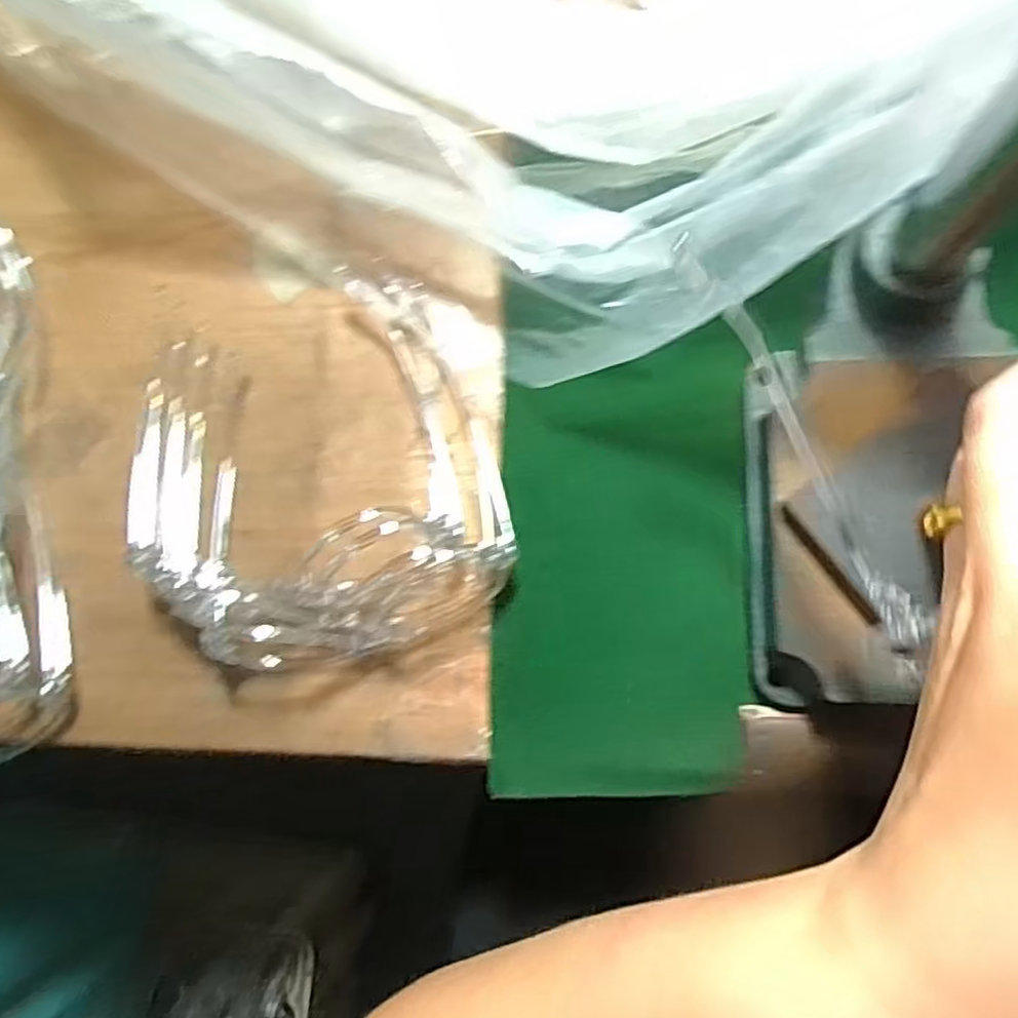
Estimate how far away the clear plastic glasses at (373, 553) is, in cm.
31.2
